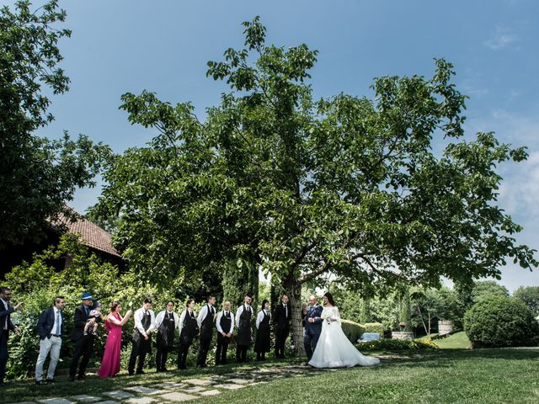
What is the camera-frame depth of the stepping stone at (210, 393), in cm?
739.1
